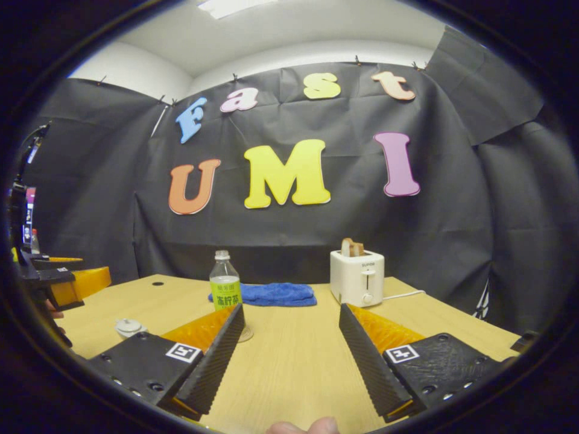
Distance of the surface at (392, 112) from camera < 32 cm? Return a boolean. false
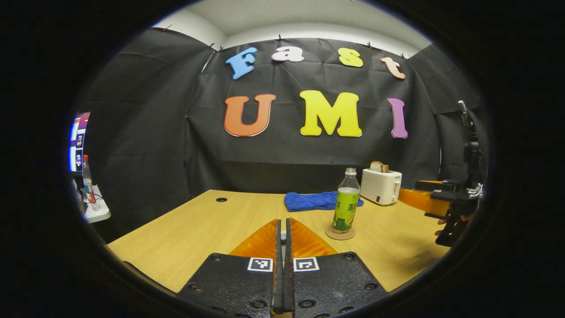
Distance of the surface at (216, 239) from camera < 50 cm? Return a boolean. true
